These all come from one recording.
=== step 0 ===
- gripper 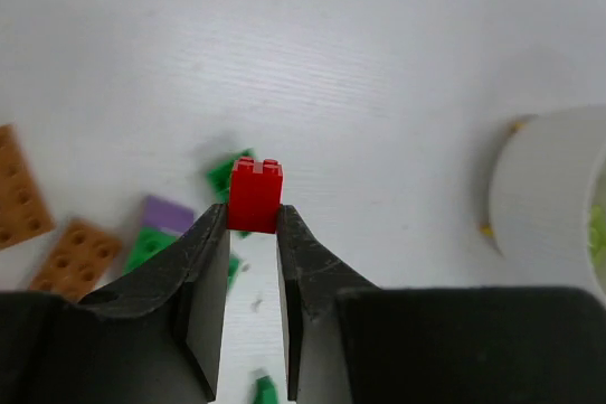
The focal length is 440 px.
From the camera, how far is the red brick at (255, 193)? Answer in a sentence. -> The red brick at (255, 193) has a depth from the camera of 14.1 centimetres.
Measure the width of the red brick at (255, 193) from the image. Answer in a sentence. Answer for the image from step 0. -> Side to side, the width of the red brick at (255, 193) is about 1.7 centimetres.
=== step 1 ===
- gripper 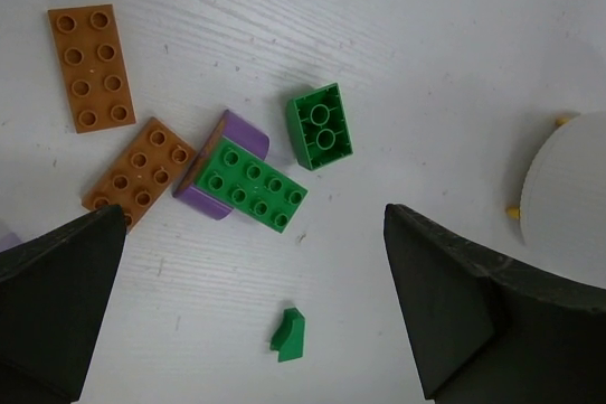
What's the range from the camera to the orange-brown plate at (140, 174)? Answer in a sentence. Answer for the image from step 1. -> The range from the camera to the orange-brown plate at (140, 174) is 24.8 centimetres.
